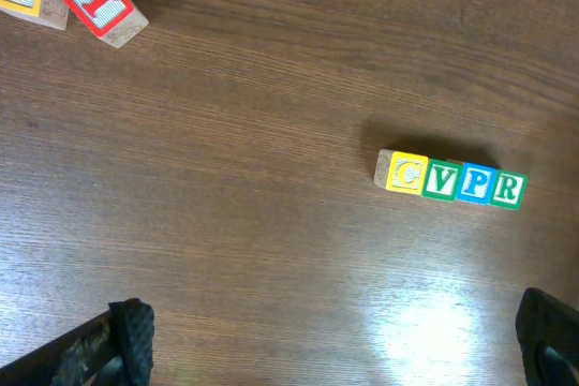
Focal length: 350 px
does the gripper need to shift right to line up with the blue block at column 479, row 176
yes

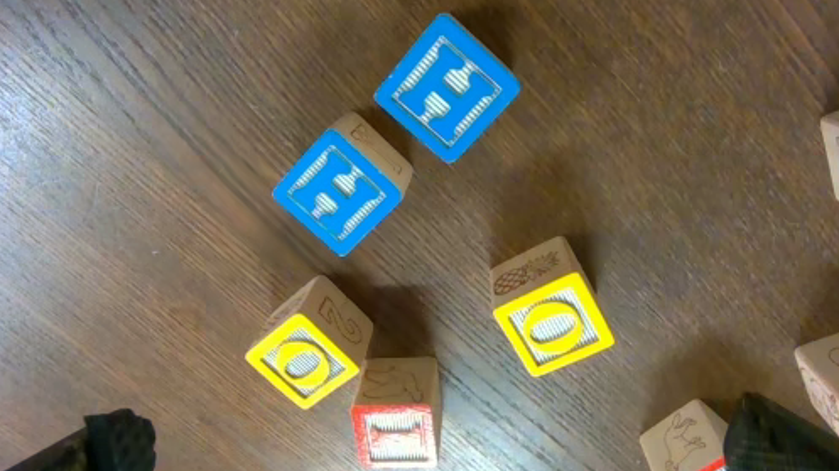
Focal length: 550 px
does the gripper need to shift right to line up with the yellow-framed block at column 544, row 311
yes

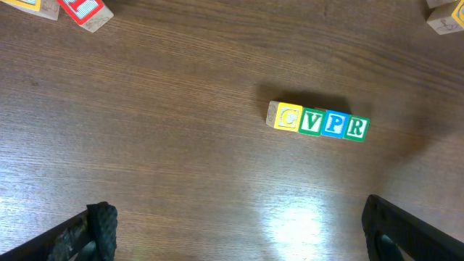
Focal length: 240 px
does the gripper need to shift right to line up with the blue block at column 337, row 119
yes

